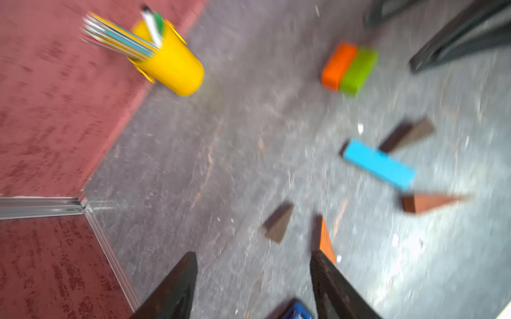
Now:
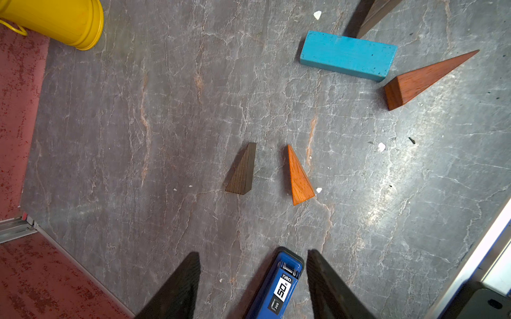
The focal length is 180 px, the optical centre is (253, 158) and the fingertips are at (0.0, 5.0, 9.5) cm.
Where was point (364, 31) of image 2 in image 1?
[394, 152]
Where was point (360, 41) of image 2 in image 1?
[390, 158]
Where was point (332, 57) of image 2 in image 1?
[367, 161]
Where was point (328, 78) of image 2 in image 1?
[361, 175]
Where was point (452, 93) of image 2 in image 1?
[455, 217]
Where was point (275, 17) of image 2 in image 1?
[328, 120]
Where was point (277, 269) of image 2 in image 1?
[294, 317]
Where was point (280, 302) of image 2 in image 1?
out of view
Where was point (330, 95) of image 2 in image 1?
[361, 187]
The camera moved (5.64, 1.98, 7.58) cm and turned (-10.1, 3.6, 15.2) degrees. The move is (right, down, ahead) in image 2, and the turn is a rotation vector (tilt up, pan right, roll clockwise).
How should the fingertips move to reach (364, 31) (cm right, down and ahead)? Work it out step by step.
Match in image 1: (394, 152)
Lens distortion: small, but non-square pixels can throw off triangulation
Depth ≈ 18.4 cm
Right of the camera ≈ 11.4 cm
Down from the camera ≈ -12.2 cm
From the fingertips = (right, down, depth) - fingertips = (11.4, -12.2, 18.4) - (0.0, 5.0, 9.5) = (11.4, -17.2, 8.9) cm
Would closing now pinch that exact spot? no
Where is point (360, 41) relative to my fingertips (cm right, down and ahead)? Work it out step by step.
Match in image 1: (390, 158)
Lens distortion: small, but non-square pixels can throw off triangulation
Depth ≈ 18.4 cm
Right of the camera ≈ 11.0 cm
Down from the camera ≈ -11.3 cm
From the fingertips = (right, down, depth) - fingertips = (11.0, -11.3, 18.4) - (0.0, 5.0, 9.5) = (11.0, -16.3, 8.9) cm
Would closing now pinch that exact spot? no
